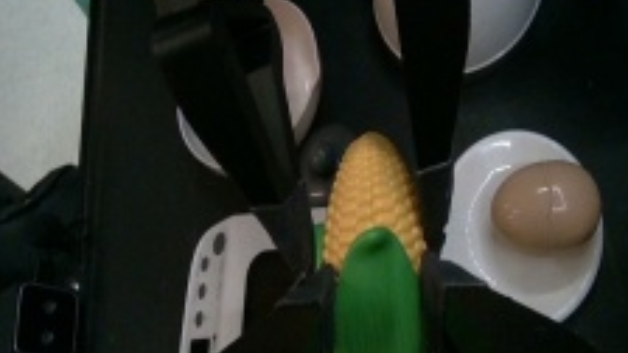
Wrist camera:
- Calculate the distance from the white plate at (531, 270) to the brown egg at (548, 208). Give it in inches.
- My estimate is 1.3 inches.
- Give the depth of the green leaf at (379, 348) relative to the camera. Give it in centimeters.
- Somewhere near 13.5 centimeters.
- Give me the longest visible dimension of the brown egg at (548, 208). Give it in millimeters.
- Best guess, 55 millimeters.
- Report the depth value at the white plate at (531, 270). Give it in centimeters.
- About 25.4 centimeters.
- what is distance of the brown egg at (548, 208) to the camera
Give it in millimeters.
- I'd estimate 233 millimeters.
